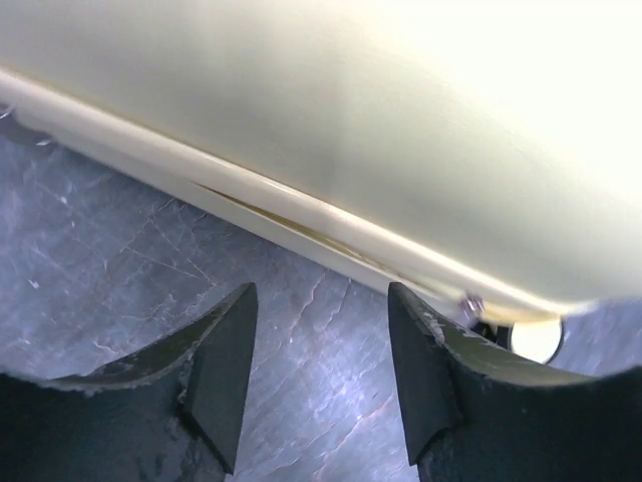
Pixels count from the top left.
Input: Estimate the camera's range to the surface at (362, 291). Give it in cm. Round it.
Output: Depth: 30 centimeters.
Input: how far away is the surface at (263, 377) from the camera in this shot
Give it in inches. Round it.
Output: It's roughly 10 inches from the lens.
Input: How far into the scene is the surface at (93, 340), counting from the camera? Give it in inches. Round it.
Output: About 9 inches from the camera.
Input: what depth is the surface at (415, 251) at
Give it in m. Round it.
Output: It's about 0.17 meters away.
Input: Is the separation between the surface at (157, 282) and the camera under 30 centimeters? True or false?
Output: True.
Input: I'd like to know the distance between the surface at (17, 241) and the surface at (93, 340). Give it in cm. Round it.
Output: Around 7 centimeters, point to point.
